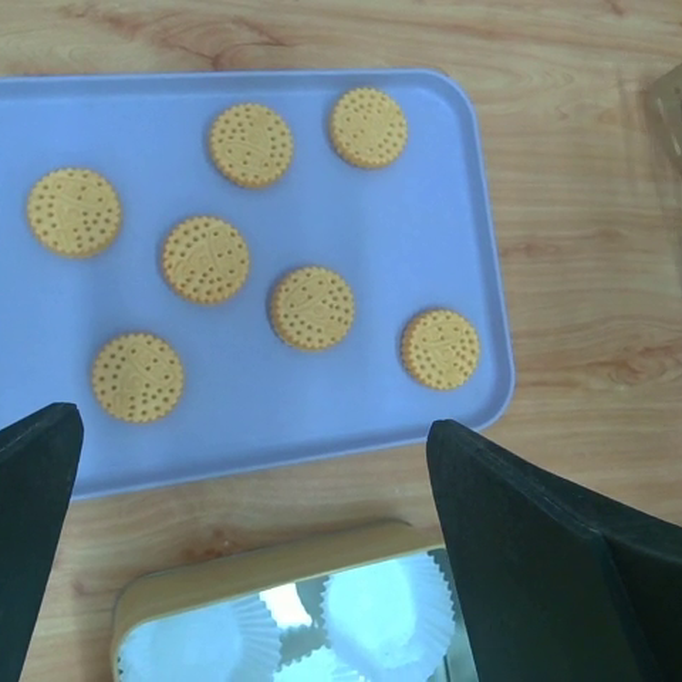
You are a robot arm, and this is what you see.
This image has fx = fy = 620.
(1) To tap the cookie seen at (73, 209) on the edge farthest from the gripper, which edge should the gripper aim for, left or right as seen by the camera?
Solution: Left
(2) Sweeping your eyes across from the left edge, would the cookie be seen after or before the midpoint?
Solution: Before
